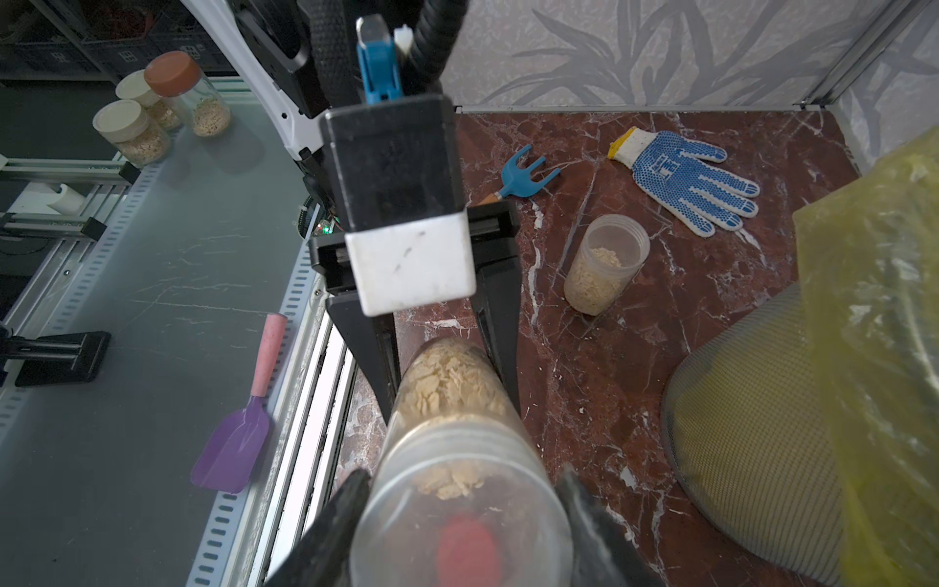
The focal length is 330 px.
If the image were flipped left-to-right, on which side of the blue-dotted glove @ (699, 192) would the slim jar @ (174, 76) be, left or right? right
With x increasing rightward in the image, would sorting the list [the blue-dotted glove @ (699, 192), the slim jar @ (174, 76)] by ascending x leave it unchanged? no
